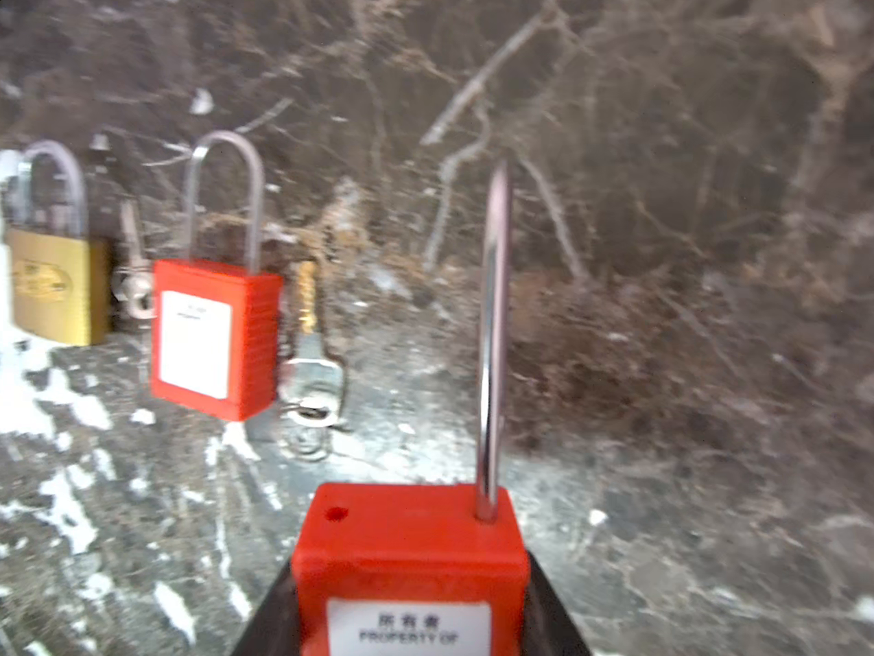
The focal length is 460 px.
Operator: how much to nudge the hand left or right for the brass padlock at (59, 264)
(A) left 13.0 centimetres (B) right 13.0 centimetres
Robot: (A)
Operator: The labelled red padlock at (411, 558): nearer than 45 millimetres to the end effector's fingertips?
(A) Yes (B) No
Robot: (A)
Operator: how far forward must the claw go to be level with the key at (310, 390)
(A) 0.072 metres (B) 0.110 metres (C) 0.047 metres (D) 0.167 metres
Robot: (A)
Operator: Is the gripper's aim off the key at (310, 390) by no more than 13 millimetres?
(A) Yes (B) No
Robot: (B)
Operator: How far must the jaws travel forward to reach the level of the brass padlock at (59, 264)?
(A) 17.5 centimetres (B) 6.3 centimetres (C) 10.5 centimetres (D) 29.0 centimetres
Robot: (C)
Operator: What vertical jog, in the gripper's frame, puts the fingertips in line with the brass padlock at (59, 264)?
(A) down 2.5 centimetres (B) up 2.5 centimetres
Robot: (B)
